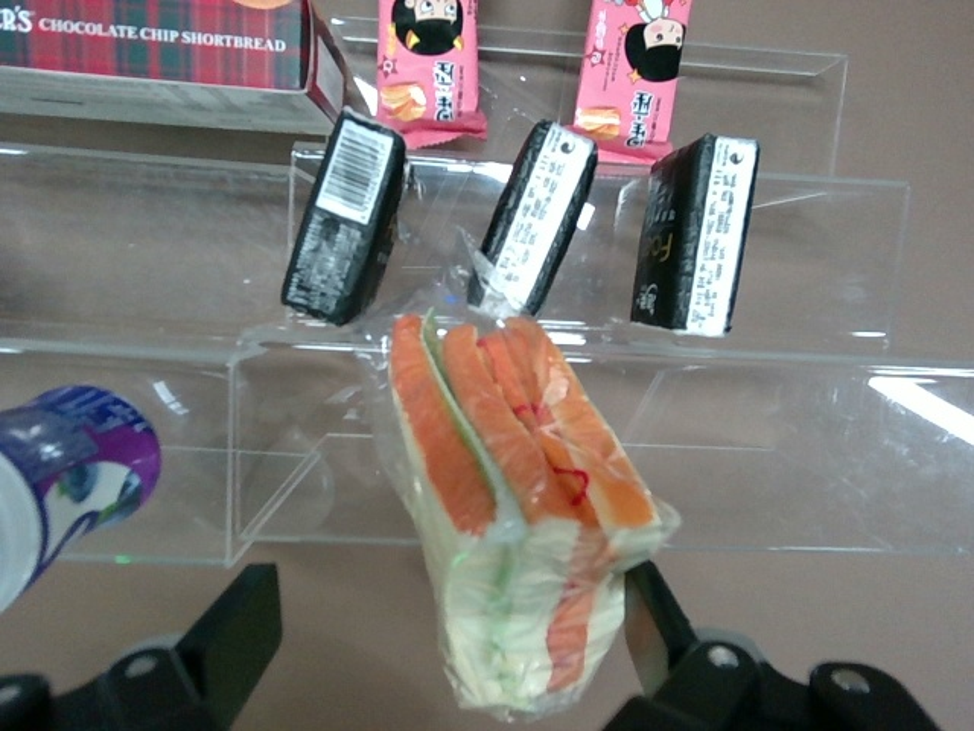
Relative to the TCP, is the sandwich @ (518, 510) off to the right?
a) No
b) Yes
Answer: b
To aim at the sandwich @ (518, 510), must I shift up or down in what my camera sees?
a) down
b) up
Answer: b
